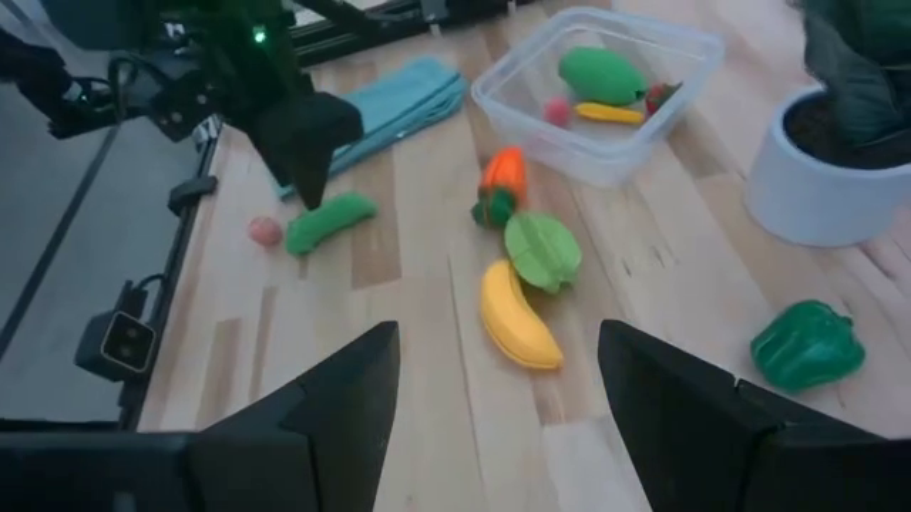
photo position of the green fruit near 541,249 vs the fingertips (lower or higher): higher
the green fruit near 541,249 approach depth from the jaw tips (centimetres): 23.1
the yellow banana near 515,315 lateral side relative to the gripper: right
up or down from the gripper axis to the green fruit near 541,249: down
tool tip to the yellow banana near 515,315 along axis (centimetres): 19.6
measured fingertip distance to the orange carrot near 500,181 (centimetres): 29.9
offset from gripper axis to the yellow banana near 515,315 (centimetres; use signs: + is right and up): (3.0, -9.6)
